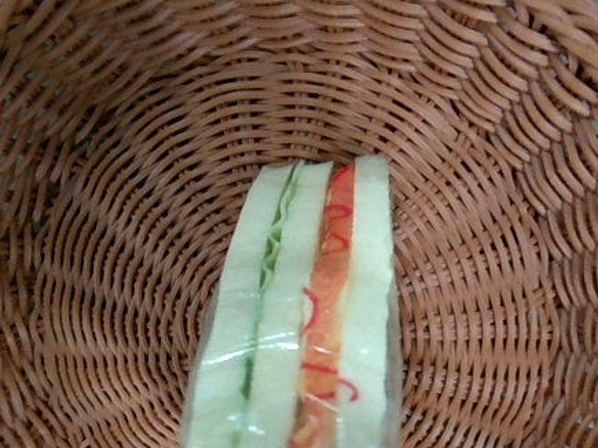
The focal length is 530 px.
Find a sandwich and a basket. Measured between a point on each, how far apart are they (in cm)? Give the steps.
Sandwich: at (296, 382), depth ≈ 13.2 cm
Basket: at (550, 243), depth ≈ 19.6 cm
Difference across the image ≈ 9.9 cm
Depth difference = 19.6 - 13.2 = 6.4 cm
Straight-line distance = √(difference across the image² + depth difference²) = √(9.9² + 6.4²) = 11.8 cm
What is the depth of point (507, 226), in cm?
19.8
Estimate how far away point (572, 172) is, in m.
0.17
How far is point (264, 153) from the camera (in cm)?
20.6
